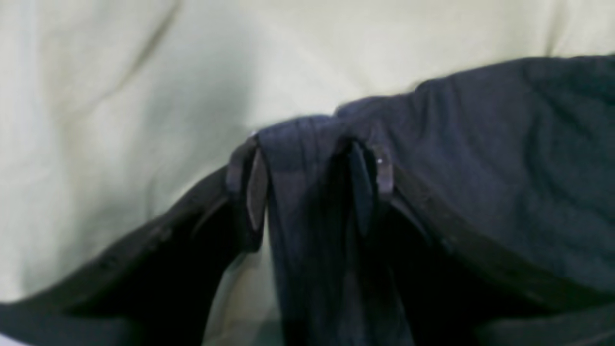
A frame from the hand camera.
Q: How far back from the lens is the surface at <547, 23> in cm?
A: 13.4cm
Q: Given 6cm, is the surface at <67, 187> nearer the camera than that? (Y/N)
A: N
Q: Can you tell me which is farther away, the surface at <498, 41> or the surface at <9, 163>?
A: the surface at <498, 41>
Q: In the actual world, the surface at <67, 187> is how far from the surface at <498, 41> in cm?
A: 21.8cm
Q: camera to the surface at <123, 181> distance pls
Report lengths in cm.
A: 11.6cm
